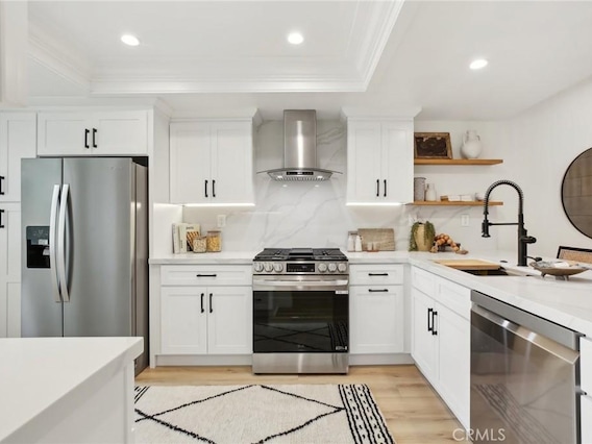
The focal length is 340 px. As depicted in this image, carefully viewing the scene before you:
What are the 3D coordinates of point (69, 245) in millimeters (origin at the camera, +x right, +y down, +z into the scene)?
(-1768, 184, 2707)

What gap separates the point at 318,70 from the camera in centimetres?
270

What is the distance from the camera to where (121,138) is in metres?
3.00

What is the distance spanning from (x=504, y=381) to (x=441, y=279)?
815 mm

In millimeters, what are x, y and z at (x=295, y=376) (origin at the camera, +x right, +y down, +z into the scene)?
(-2, 1278, 2800)

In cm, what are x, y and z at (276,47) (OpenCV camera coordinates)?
(-14, -126, 245)

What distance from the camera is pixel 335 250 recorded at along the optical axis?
3288 mm

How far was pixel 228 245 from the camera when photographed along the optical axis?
3614 mm

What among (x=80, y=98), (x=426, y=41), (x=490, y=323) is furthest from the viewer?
(x=80, y=98)

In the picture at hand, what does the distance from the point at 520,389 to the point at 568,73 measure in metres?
2.38

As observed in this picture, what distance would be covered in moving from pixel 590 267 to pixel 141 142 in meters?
3.46

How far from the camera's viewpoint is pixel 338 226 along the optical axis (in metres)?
3.59

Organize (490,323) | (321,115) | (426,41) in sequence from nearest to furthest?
(490,323), (426,41), (321,115)

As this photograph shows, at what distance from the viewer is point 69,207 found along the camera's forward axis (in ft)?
8.90

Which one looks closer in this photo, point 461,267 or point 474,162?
point 461,267

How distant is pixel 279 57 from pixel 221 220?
68.0 inches

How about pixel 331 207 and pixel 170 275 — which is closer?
pixel 170 275

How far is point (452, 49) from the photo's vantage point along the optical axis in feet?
7.04

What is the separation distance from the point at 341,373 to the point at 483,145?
2.75 metres

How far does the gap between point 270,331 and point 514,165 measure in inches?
119

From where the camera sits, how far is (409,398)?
2413mm

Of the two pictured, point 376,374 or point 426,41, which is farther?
point 376,374

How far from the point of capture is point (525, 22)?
187 cm
